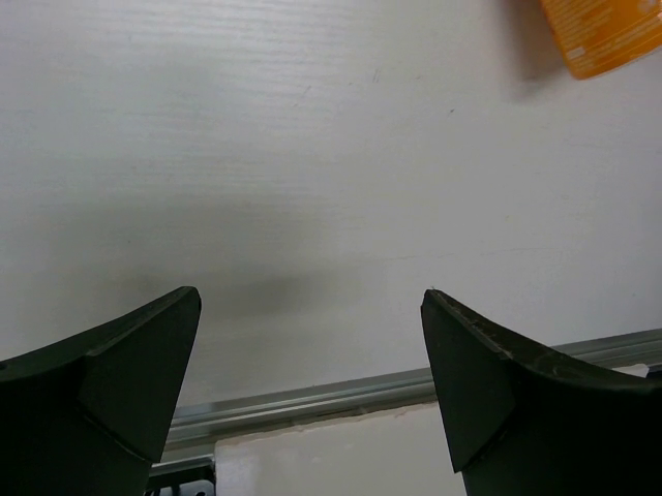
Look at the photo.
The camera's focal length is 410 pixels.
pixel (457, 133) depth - 9.5 inches
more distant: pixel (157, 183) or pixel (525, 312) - Pixel (525, 312)
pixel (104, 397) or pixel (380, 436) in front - Pixel (104, 397)
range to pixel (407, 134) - 9.1 inches
